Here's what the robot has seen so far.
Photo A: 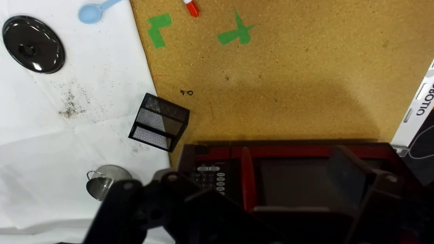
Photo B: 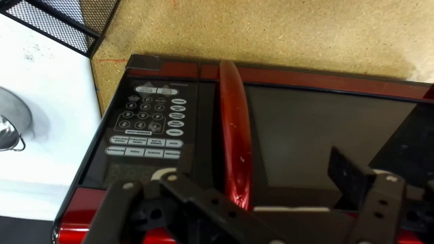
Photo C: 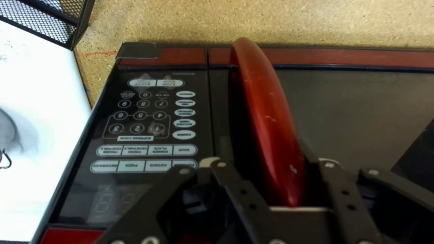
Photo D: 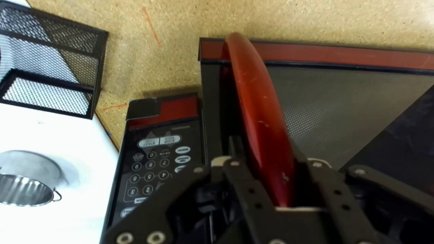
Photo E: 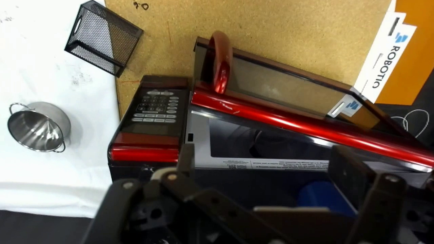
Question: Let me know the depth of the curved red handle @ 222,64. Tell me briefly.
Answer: Close to 308 mm.

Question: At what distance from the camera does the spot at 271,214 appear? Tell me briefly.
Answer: Roughly 93 mm from the viewpoint.

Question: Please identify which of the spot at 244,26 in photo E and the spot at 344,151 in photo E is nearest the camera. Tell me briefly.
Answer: Going with the spot at 344,151 in photo E.

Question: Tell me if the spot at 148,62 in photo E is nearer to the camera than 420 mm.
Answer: no

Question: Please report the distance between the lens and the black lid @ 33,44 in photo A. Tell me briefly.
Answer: It's roughly 517 mm from the lens.

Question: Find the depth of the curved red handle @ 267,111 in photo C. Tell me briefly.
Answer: Depth: 147 mm.

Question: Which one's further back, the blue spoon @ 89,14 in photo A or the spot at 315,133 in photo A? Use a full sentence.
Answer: The farther one is the spot at 315,133 in photo A.

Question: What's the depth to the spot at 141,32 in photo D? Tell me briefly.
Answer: It's 314 mm away.

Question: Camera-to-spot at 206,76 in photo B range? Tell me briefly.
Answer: Somewhere near 333 mm.

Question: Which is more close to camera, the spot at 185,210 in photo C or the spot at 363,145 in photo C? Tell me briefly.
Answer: The spot at 185,210 in photo C is nearer.

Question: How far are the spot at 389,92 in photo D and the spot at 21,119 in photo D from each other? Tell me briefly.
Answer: approx 521 mm

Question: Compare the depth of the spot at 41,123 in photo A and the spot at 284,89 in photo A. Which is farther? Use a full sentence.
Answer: The more distant is the spot at 41,123 in photo A.

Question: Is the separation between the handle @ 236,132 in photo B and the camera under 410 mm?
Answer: yes

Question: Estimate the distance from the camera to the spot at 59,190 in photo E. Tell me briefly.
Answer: Somewhere near 744 mm.

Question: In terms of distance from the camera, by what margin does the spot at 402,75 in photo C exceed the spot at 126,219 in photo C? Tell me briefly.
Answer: Approximately 170 mm.

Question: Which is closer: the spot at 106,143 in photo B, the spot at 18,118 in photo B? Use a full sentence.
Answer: It looks like the spot at 106,143 in photo B is nearer.

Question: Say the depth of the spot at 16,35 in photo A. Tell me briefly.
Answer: I'd estimate 507 mm.

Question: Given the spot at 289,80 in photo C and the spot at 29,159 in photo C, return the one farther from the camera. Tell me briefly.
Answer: I'd go with the spot at 29,159 in photo C.

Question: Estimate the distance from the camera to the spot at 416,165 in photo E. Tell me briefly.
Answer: 340 mm, roughly.

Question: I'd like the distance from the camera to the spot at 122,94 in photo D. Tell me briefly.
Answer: Roughly 381 mm from the viewpoint.

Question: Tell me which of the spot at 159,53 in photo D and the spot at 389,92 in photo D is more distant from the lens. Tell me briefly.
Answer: The spot at 159,53 in photo D, by depth.

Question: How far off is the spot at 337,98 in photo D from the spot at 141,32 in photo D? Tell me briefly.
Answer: About 245 mm apart.

